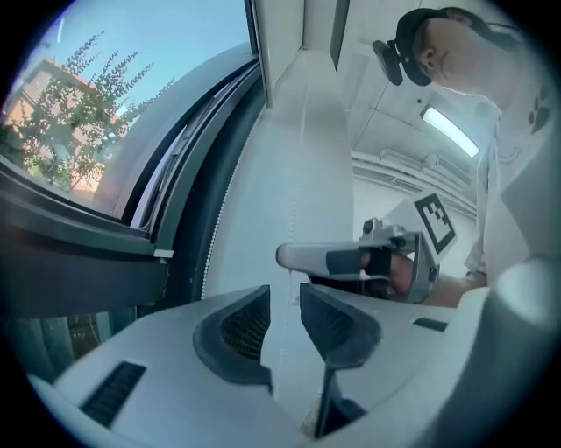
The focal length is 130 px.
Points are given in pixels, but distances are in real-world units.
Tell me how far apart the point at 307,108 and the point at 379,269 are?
1.298 ft

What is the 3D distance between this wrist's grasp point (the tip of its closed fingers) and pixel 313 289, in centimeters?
2.3

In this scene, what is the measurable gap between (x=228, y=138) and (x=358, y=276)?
0.296 m

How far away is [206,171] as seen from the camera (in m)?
0.203

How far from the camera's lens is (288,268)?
0.119m

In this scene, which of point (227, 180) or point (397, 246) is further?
point (227, 180)

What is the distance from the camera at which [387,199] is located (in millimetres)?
1837

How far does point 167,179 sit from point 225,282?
0.183 meters

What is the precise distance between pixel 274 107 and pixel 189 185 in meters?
0.307

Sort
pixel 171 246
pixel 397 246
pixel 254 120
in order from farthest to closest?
1. pixel 254 120
2. pixel 171 246
3. pixel 397 246

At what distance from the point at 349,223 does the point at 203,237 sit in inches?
9.08

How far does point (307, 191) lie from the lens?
0.734 ft

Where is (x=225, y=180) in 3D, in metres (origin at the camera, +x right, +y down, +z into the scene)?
(-0.098, -0.074, 0.214)

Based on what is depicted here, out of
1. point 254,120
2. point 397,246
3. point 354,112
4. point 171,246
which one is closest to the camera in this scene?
point 397,246

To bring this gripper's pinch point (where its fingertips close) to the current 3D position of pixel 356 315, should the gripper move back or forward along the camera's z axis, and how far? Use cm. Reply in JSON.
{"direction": "back", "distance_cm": 5.8}

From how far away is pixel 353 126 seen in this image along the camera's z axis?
1382mm

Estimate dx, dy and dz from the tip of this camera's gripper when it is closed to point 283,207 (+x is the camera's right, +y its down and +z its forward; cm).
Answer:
(-0.5, -7.9, 10.9)

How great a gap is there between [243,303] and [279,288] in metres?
0.129

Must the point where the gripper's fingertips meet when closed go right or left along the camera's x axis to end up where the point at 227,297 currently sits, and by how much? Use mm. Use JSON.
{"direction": "left", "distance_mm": 45}

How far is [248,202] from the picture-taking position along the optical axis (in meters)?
0.225

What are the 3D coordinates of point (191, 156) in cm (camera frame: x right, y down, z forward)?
(-13.6, -10.1, 16.4)

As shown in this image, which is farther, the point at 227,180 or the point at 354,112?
the point at 354,112

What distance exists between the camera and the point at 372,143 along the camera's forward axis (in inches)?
60.28

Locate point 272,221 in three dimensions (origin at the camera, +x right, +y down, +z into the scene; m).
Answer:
(-0.016, -0.002, 0.214)

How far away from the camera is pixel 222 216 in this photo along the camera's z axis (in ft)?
0.727

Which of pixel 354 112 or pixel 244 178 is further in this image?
pixel 354 112

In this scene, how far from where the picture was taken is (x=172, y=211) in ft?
0.494
